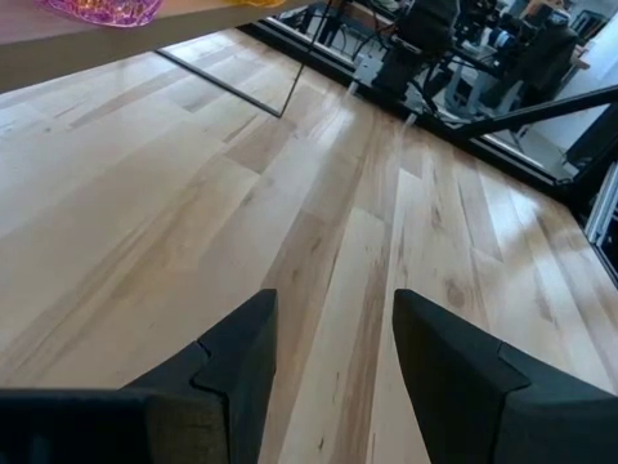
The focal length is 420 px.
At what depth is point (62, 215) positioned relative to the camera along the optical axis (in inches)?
9.62

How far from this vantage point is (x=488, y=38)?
96.16 inches

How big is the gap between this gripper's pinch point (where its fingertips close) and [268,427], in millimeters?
123

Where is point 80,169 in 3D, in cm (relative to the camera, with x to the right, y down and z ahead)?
(-15.5, -4.2, 28.0)

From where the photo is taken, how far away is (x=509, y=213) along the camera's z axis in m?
0.570

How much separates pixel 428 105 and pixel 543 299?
39.8cm

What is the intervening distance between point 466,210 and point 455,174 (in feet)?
0.321

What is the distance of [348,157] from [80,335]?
0.349 metres

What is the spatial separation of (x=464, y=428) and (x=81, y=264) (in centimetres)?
21.6

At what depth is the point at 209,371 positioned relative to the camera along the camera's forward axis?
6.4 centimetres

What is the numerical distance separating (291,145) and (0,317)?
0.313m

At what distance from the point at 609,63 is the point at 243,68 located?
5.186 m

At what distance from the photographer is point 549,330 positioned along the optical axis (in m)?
0.383

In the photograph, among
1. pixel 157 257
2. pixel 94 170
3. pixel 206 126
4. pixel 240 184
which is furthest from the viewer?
pixel 206 126

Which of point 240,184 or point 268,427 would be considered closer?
point 268,427

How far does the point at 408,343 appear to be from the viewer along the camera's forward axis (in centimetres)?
9.3

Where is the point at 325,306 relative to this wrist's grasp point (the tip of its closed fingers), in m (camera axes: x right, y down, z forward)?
(0.002, 0.030, 0.173)

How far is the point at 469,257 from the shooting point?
423 millimetres

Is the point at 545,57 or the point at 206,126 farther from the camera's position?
the point at 545,57

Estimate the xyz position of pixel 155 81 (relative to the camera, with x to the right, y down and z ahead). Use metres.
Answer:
(-0.157, -0.153, 0.422)

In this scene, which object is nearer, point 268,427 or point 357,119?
point 268,427

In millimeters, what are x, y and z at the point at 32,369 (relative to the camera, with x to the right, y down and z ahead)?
(-119, 59, 176)

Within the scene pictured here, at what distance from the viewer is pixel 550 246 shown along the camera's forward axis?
0.539 meters

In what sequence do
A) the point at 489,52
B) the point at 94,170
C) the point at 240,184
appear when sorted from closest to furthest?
the point at 94,170 < the point at 240,184 < the point at 489,52

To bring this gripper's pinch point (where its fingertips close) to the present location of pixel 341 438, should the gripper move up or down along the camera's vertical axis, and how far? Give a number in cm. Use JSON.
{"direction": "down", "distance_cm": 8.7}

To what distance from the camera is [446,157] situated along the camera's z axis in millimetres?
635

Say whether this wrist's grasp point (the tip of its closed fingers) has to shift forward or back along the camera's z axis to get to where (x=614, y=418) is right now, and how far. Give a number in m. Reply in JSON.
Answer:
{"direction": "back", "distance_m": 0.068}
